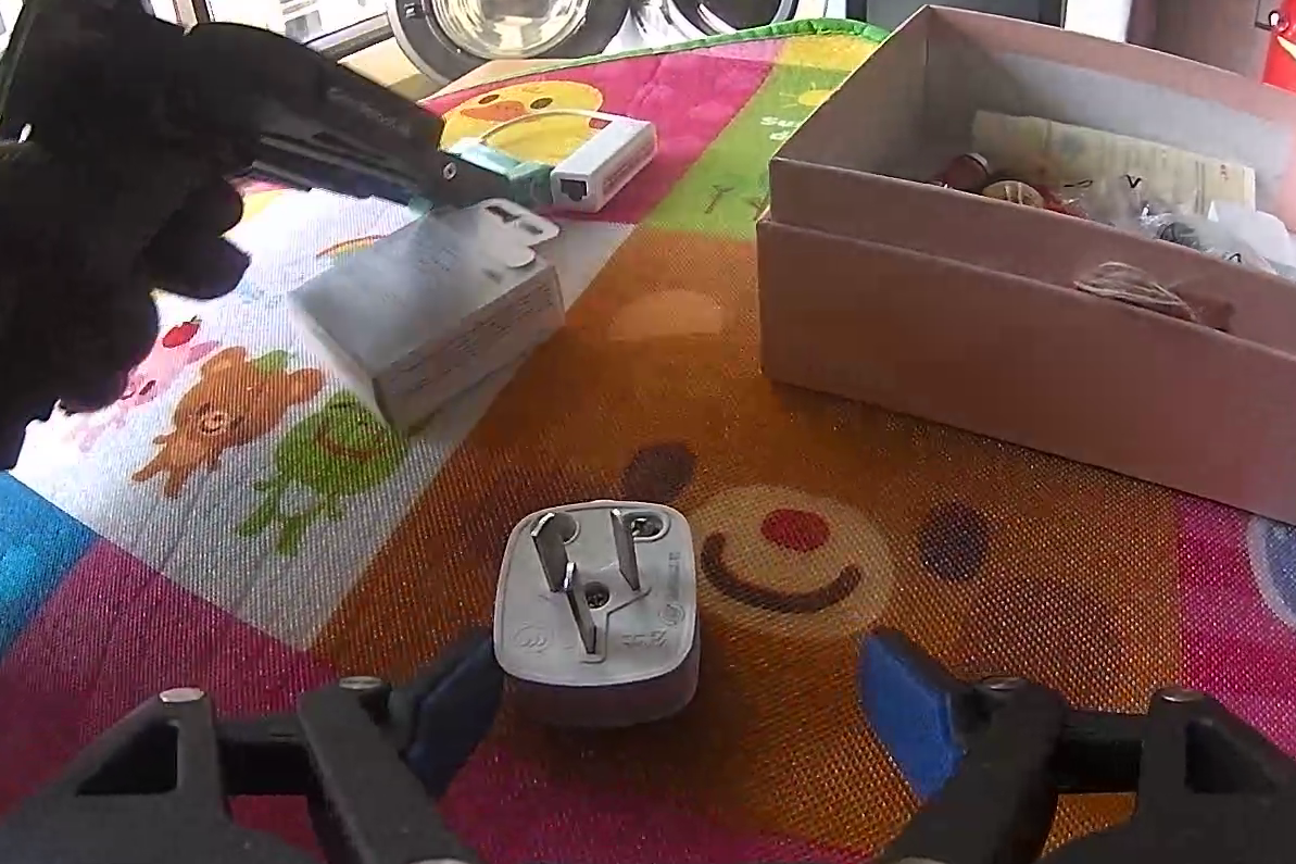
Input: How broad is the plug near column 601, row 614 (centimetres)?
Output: 3.7
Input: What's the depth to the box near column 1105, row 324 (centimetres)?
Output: 17.0
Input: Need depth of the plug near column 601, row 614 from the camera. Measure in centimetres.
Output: 13.9
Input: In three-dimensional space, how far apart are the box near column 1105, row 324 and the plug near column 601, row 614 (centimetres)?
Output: 13.1
